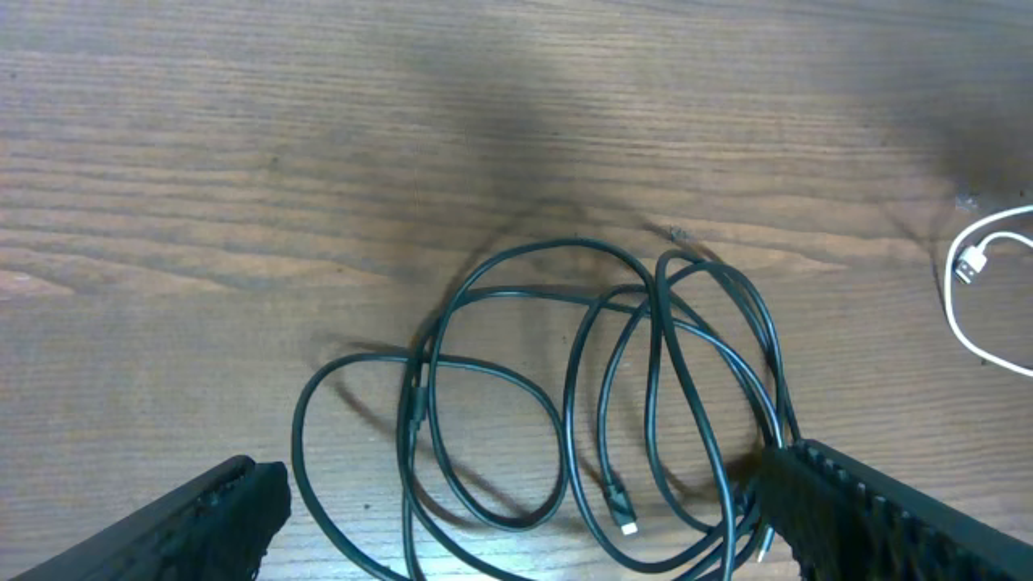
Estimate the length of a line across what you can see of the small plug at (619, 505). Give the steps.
Actual size ≈ 2.9 cm
Endpoints: (612, 483), (629, 535)
Size in pixels = √((629 − 612)² + (535 − 483)²) = 55 px
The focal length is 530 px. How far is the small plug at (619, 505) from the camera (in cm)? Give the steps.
Depth = focal length × actual size ÷ size in pixels = 530 × 2.9 ÷ 55 = 27.9 cm
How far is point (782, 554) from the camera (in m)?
0.290
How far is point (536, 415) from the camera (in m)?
0.287
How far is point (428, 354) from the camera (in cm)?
28.5
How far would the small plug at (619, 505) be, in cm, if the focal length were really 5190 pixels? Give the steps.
Depth = focal length × actual size ÷ size in pixels = 5190 × 2.9 ÷ 55 = 273.7 cm
